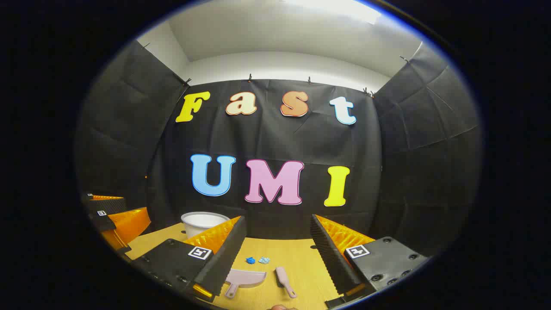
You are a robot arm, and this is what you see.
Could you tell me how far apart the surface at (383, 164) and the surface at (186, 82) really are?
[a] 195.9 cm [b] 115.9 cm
a
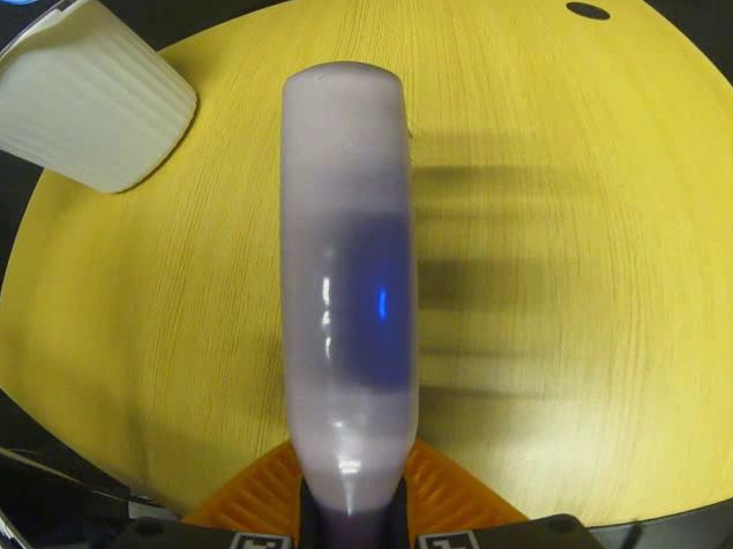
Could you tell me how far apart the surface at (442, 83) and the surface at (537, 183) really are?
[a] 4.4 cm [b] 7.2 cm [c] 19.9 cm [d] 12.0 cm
d
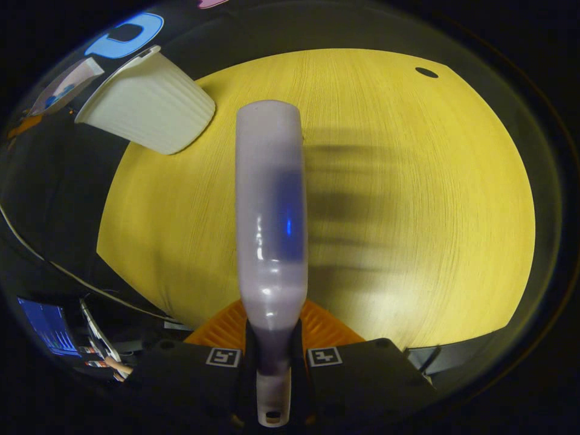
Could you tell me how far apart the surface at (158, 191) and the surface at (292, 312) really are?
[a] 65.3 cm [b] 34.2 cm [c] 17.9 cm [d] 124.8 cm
b
